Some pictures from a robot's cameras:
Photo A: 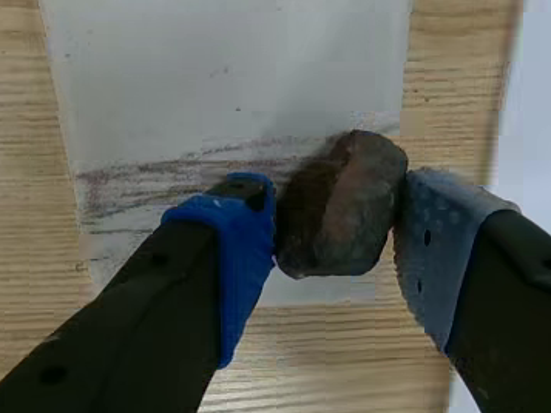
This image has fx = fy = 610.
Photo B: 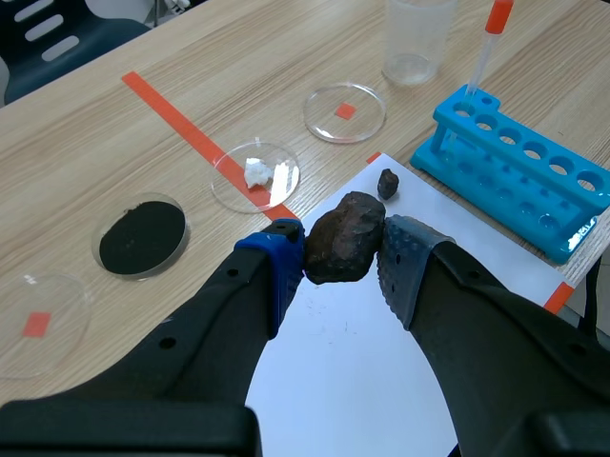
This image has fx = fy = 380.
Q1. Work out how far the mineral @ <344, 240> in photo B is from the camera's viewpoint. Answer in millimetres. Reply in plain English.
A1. As far as I can tell, the mineral @ <344, 240> in photo B is 132 millimetres from the camera.

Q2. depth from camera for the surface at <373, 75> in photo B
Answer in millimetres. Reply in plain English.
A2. The camera sees the surface at <373, 75> in photo B at a depth of 443 millimetres.

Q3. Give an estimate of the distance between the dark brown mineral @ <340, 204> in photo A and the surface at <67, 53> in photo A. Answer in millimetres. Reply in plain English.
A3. Between the dark brown mineral @ <340, 204> in photo A and the surface at <67, 53> in photo A, the distance is 59 millimetres.

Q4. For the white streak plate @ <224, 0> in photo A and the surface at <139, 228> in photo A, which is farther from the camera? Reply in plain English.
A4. Ranking the white streak plate @ <224, 0> in photo A and the surface at <139, 228> in photo A by depth, the farther comes out as the surface at <139, 228> in photo A.

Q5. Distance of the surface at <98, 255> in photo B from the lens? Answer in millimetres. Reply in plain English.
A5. The estimated depth of the surface at <98, 255> in photo B from the camera is 337 millimetres.

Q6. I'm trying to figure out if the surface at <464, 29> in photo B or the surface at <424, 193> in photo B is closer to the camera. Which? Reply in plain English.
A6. The nearer to the camera, of the surface at <464, 29> in photo B and the surface at <424, 193> in photo B, is the surface at <424, 193> in photo B.

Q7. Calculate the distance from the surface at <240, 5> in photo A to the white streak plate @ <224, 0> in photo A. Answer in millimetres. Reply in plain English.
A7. Going straight from the surface at <240, 5> in photo A to the white streak plate @ <224, 0> in photo A covers 3 millimetres.

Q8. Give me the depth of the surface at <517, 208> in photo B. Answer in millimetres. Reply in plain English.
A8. The camera sees the surface at <517, 208> in photo B at a depth of 317 millimetres.

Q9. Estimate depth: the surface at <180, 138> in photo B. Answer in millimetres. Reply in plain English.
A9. The distance between the lens and the surface at <180, 138> in photo B is 407 millimetres.

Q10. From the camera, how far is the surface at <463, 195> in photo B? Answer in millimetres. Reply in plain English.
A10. Measured from the camera, the surface at <463, 195> in photo B is 341 millimetres away.

